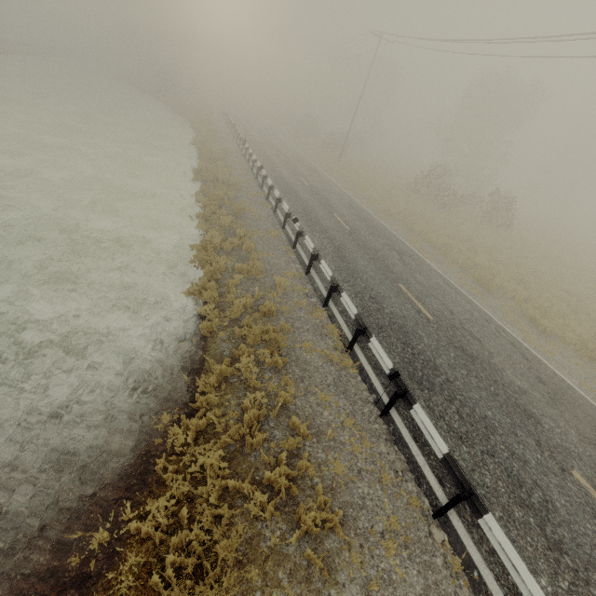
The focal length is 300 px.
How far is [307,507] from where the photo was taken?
16.4ft

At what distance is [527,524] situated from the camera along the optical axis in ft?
17.9

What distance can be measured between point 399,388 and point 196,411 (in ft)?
14.6

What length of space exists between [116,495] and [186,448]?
3.86 feet

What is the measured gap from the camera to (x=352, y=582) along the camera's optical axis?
4359 millimetres

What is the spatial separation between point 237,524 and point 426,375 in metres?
5.91

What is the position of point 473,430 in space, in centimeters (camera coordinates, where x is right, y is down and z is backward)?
(408, 309, -693)

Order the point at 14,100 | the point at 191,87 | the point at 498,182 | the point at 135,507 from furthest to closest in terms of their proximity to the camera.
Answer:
1. the point at 498,182
2. the point at 191,87
3. the point at 14,100
4. the point at 135,507

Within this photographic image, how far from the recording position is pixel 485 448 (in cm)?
661

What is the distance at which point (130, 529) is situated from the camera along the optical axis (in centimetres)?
423

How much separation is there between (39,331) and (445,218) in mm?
26970

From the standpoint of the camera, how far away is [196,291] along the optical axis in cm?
912

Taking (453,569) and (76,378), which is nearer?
(453,569)

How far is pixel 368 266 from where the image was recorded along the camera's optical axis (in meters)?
12.8

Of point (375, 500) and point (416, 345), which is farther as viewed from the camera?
point (416, 345)

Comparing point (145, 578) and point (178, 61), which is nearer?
point (145, 578)

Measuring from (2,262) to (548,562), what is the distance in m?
14.4

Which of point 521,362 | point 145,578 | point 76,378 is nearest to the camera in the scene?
point 145,578

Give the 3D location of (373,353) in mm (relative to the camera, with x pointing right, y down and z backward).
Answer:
(2137, 1560, -8391)

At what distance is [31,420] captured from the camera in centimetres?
535

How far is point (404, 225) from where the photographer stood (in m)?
20.4

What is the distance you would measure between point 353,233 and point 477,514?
1294cm
